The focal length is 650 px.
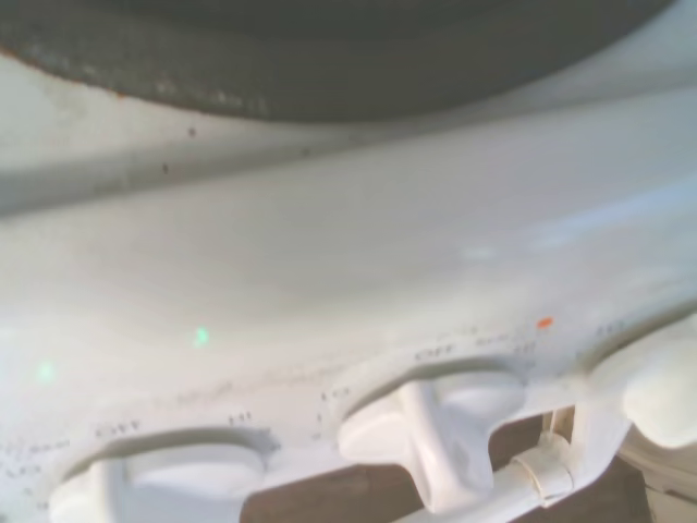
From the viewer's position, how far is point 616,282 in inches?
5.59

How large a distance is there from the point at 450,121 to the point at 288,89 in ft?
0.10

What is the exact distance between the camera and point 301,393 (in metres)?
0.14

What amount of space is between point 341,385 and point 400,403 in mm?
14

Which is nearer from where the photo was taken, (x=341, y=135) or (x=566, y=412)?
(x=341, y=135)

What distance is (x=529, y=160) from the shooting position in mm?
119

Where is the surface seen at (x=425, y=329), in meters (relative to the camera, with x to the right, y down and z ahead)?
(0.014, 0.013, 0.134)

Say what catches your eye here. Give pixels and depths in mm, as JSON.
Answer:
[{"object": "knob", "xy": [437, 435], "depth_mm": 144}]

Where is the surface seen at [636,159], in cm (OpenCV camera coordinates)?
(5.2, -2.0, 12.3)

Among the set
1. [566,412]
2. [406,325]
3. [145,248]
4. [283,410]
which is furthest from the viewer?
[566,412]

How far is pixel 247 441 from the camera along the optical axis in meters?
0.16

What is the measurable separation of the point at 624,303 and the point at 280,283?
0.276ft

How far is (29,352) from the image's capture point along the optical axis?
0.11 metres

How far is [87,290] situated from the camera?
4.20 inches

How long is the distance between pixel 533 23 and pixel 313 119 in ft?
0.15

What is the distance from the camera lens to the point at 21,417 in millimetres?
119

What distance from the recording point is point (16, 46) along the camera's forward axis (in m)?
0.12

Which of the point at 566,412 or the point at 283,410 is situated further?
the point at 566,412
